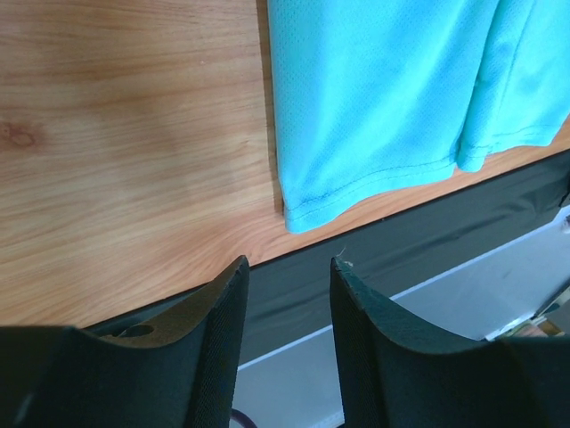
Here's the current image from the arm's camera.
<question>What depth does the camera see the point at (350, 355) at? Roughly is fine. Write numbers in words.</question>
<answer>ninety-five millimetres</answer>
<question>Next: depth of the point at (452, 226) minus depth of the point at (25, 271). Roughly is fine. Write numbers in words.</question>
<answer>one hundred fifty-two millimetres</answer>
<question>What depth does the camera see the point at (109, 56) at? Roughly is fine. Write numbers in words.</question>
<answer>one hundred twelve millimetres</answer>
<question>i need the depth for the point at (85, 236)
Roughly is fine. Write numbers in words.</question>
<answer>one hundred fifty-three millimetres</answer>
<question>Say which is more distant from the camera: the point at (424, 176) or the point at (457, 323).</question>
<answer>the point at (457, 323)</answer>
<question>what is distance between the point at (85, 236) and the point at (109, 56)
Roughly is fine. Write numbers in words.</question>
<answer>eighty millimetres</answer>
